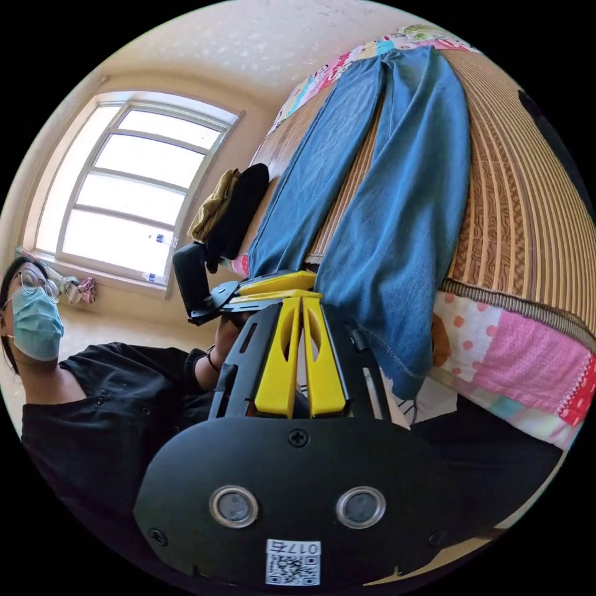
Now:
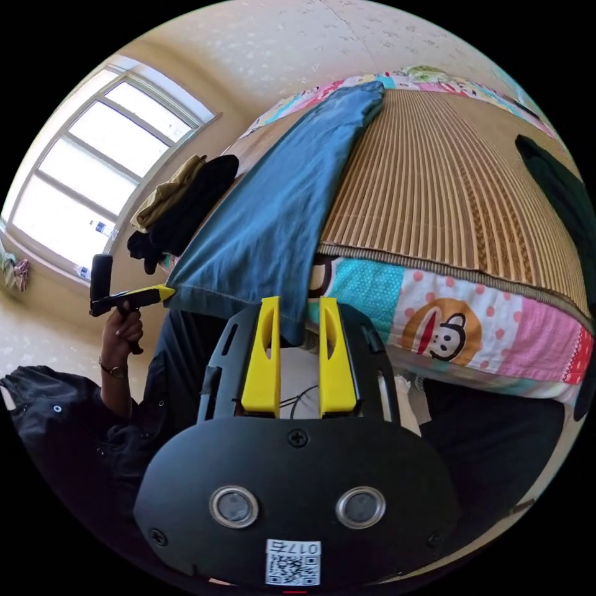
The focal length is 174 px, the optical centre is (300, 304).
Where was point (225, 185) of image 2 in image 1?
[263, 189]
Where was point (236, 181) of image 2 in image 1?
[273, 183]
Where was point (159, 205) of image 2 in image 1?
[209, 220]
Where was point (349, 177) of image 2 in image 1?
[350, 182]
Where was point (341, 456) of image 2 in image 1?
on the gripper
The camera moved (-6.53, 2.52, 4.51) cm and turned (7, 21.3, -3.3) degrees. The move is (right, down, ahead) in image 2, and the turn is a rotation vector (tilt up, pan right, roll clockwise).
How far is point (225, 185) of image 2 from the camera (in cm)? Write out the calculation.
Same point in image 1: (263, 189)
Lens distortion: too large to triangulate
Depth ≈ 39.9 cm
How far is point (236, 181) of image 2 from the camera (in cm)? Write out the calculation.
Same point in image 1: (273, 183)
Lens distortion: too large to triangulate
Depth ≈ 39.9 cm
